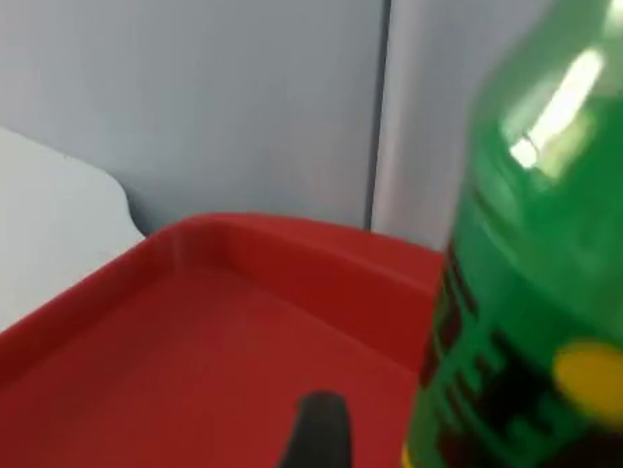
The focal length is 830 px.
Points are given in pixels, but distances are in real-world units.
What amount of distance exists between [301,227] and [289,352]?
0.050m

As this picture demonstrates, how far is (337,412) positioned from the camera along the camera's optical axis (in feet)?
0.350

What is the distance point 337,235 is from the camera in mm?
317

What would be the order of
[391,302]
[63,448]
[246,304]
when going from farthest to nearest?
[246,304]
[391,302]
[63,448]

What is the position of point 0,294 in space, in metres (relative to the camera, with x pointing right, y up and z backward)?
(-0.125, -0.024, -0.332)

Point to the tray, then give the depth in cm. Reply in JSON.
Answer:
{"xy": [194, 349], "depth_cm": 30.8}

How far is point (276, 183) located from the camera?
327 millimetres

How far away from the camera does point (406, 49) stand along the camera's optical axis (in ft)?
0.861

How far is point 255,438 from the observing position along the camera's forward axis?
0.914ft

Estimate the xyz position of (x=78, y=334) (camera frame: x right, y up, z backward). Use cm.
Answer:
(-8.6, -3.7, -30.4)

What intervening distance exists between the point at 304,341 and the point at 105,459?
0.084 metres

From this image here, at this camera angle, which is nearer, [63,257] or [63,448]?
[63,448]

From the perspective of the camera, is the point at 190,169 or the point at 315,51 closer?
the point at 315,51

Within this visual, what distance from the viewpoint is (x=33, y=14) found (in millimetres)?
349

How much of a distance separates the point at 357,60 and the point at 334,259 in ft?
0.244

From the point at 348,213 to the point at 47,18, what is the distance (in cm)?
15.2

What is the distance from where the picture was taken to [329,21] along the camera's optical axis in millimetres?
272

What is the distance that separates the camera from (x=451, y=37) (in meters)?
0.252

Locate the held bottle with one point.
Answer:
[563, 322]
